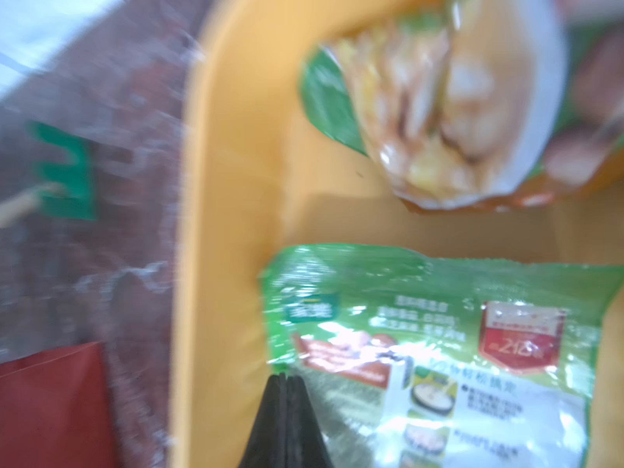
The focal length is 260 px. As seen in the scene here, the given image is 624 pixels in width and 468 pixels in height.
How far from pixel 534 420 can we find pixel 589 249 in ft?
0.206

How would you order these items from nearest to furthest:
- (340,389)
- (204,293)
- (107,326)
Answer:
1. (204,293)
2. (340,389)
3. (107,326)

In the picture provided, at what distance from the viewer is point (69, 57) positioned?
0.233 meters

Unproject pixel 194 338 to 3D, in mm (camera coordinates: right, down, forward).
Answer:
(-47, 39, 100)

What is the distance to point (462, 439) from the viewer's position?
0.109 metres

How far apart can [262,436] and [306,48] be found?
0.140m

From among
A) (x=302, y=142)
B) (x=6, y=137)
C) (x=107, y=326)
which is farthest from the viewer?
(x=6, y=137)

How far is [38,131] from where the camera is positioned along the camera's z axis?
18.4cm

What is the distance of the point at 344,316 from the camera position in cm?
12.2

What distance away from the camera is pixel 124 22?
8.16 inches

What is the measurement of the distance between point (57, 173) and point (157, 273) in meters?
0.118

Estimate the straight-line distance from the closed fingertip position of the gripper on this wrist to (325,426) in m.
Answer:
0.049

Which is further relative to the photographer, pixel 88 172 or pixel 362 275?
pixel 88 172

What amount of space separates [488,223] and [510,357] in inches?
1.94

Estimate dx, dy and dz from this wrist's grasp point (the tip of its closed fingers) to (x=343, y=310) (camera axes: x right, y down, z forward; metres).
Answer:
(0.023, -0.019, 0.027)

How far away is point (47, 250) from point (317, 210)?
297mm

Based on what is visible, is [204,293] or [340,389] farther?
[340,389]

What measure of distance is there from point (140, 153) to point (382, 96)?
19.2cm

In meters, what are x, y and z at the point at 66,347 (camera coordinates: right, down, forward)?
(-0.223, 0.096, 0.215)

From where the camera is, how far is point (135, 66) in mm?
202

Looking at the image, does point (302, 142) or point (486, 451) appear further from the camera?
point (302, 142)

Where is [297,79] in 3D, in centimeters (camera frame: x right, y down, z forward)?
(-0.8, -7.3, 13.4)

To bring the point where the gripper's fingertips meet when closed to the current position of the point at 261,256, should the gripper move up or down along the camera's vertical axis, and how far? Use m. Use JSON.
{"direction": "up", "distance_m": 0.040}

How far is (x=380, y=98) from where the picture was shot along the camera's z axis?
102 millimetres

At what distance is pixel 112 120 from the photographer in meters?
0.212

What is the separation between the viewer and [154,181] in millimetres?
194

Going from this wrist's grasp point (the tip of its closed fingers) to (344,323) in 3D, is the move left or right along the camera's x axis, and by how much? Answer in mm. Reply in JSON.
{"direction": "right", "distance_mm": 24}
